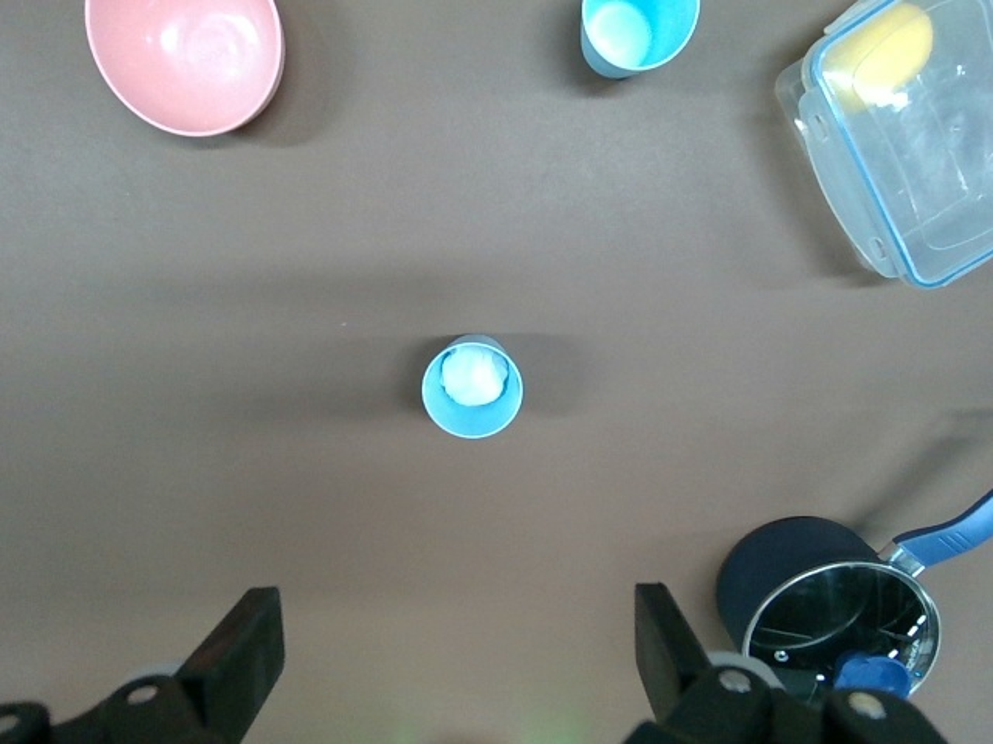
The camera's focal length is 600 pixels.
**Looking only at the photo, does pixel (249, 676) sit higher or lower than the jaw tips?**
lower

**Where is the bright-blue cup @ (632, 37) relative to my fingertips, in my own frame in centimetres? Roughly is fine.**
11 cm to the right / 28 cm up / 33 cm forward

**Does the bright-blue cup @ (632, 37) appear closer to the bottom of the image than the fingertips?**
no

